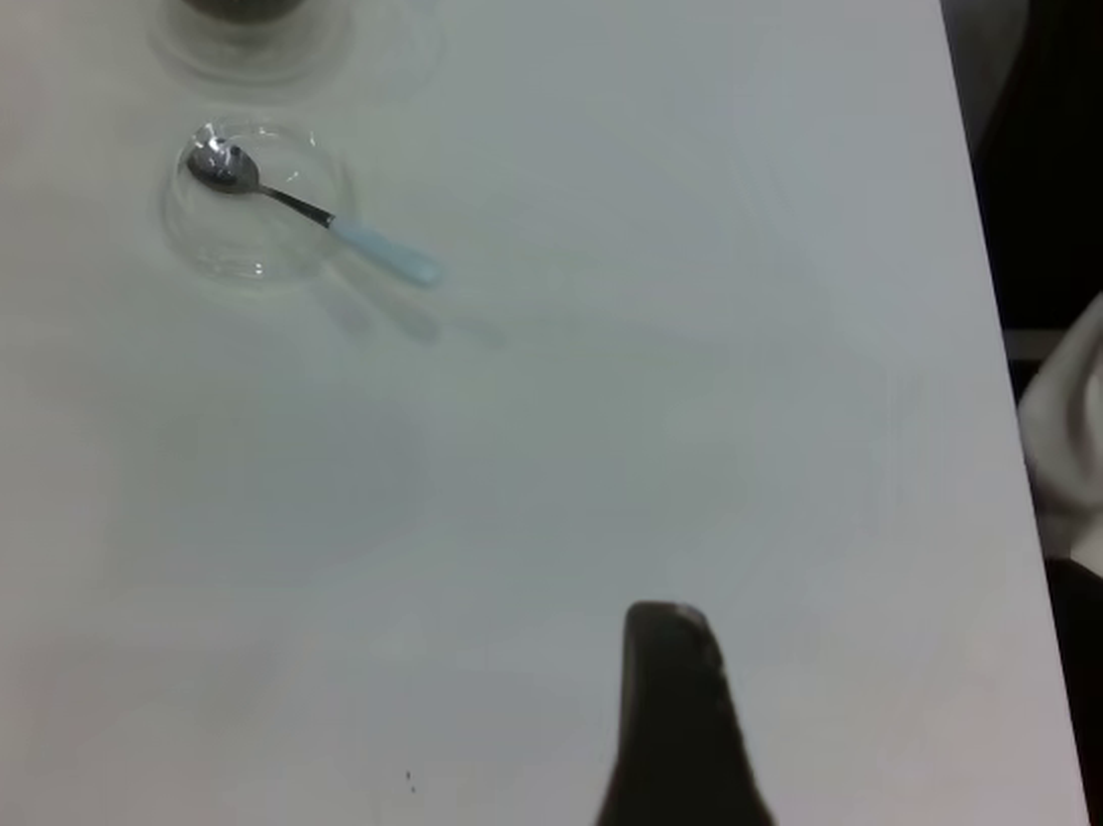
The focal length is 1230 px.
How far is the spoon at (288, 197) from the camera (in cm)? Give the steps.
True span ≈ 12.5 cm
Edges: (190, 152), (439, 268)
Span in pixels = sqrt((439 - 190)^2 + (268 - 152)^2) = 275 px
Depth = focal length * true span / span in pixels = 1230 * 12.5 / 275 = 55.9 cm
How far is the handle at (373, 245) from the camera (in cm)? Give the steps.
True span ≈ 5.5 cm
Edges: (330, 224), (438, 278)
Span in pixels = sqrt((438 - 330)^2 + (278 - 224)^2) = 121 px
Depth = focal length * true span / span in pixels = 1230 * 5.5 / 121 = 55.9 cm
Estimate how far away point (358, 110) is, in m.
0.594
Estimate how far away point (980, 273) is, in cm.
57.9
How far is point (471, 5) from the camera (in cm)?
63.6
